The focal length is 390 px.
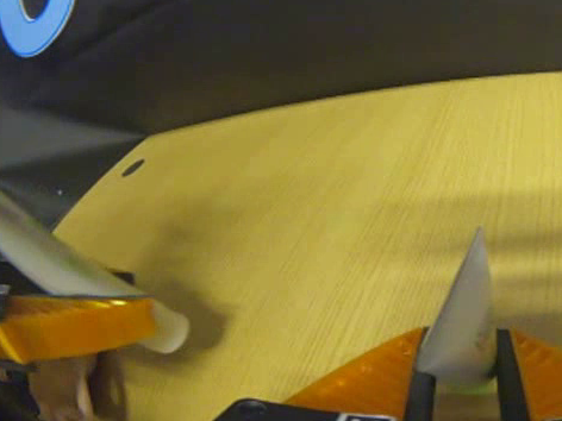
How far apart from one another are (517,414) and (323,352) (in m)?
0.138

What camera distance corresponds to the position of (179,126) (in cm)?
69.5

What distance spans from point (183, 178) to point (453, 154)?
36.5cm

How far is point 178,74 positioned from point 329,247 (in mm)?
444

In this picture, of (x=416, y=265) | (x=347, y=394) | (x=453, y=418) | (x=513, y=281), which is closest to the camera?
(x=347, y=394)

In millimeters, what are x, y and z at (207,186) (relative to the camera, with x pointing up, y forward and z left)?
(31, 452, 91)

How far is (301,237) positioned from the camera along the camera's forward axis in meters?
0.287

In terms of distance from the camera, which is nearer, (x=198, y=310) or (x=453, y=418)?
(x=453, y=418)

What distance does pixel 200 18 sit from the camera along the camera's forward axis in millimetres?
439

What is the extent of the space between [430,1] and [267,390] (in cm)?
40.5

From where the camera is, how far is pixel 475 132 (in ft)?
0.912

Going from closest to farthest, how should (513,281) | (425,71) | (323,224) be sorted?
(513,281), (323,224), (425,71)

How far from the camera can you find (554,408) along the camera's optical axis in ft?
0.215

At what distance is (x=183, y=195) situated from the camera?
0.470m

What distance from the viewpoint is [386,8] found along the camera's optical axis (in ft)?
1.116

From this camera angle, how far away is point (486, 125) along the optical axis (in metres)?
0.279

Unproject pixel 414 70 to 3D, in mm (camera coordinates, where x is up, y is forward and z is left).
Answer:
(189, 398, -146)

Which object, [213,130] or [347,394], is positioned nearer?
[347,394]

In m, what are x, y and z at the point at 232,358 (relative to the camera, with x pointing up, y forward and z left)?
(-0.106, 0.233, 0.041)

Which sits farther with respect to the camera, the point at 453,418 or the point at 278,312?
the point at 278,312

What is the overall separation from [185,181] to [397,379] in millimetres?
448

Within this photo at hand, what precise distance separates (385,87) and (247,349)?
37.6cm

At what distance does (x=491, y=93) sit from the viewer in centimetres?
31.9
